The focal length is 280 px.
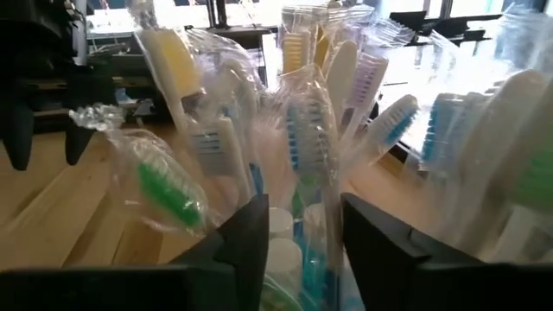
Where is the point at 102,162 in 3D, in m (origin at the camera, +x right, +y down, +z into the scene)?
(-0.289, 0.012, 0.446)

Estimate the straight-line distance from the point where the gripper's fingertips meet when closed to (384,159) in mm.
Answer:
340

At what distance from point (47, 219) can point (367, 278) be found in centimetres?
38.4

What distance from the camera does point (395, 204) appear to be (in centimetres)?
32.0

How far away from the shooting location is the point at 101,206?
34.1cm

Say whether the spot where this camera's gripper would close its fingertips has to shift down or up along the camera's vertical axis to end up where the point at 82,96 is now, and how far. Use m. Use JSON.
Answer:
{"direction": "up", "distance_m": 0.073}

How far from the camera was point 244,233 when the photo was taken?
0.071 m

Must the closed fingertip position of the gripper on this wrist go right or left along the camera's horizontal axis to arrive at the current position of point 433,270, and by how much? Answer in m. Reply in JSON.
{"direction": "right", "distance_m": 0.019}

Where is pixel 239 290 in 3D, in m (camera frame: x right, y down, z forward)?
(-0.009, 0.029, 0.060)

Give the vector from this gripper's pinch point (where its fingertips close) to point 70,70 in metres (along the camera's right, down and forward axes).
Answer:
(-0.204, -0.096, 0.143)

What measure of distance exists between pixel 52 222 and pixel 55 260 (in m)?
0.072

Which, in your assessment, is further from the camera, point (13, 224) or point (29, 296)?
point (13, 224)

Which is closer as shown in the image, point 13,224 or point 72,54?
point 72,54

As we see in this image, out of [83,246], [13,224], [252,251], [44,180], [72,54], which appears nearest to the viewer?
[252,251]

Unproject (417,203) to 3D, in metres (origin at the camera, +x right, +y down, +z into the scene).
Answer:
(0.155, 0.055, 0.320)

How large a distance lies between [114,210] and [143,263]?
0.362 ft

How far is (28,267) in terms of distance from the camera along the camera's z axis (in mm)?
259

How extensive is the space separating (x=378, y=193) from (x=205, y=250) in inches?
12.30

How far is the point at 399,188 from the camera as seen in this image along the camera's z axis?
1.142ft

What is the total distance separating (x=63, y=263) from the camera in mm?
261

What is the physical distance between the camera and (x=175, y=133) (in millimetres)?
544

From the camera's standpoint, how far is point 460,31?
2.512 m

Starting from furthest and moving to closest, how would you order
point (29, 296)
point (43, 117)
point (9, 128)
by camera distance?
1. point (43, 117)
2. point (9, 128)
3. point (29, 296)

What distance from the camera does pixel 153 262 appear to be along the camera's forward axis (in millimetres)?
258

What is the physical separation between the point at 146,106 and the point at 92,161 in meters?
0.210

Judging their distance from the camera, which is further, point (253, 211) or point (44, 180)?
point (44, 180)
